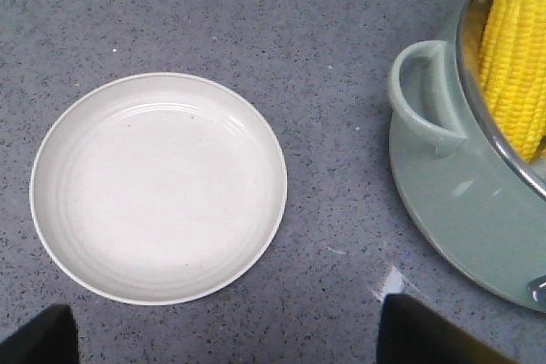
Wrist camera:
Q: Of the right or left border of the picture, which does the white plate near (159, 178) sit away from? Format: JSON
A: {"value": "right"}
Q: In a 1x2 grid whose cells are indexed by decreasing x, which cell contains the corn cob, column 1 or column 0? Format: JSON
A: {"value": "column 0"}
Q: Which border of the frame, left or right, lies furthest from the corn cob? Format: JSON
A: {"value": "left"}
